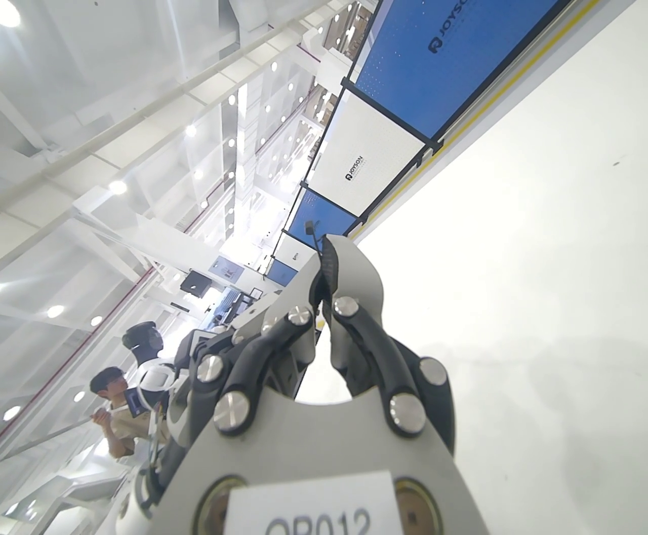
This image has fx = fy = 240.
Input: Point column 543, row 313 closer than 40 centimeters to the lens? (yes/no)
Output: Yes.
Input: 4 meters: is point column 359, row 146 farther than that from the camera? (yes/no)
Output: No.
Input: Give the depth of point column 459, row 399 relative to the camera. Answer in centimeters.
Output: 19.5
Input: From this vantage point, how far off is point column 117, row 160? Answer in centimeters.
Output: 423.0
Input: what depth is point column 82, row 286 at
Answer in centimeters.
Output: 528.1
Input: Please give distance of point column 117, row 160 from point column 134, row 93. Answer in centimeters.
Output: 160.9
